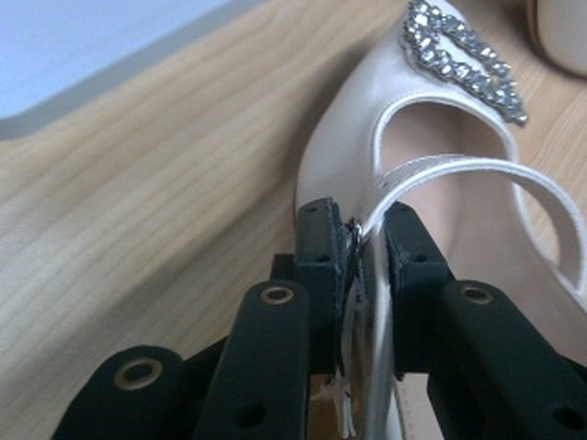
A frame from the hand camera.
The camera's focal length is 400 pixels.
Operator: does the pale matt grained wood table at column 129, row 209 exceed 8 centimetres in distance from the camera
(yes/no)
Robot: yes
Operator: Between the surface at column 189, row 85 and the surface at column 211, row 285, which is further from where the shot was taken?
Robot: surface at column 189, row 85
Operator: Tell me the distance between the camera and the smooth grey plastic stand at column 55, row 55. Measure in cm. Round it. Digits only.
Robot: 15
Operator: Using depth, how far is the pale matt grained wood table at column 129, row 209 from the smooth grey plastic stand at column 55, row 55 in cm? Round it. Digits only.
Robot: 6
Operator: Find the distance between the surface at column 514, row 316 and the surface at column 32, row 116. Measure in cm. Round it. Digits only.
Robot: 15
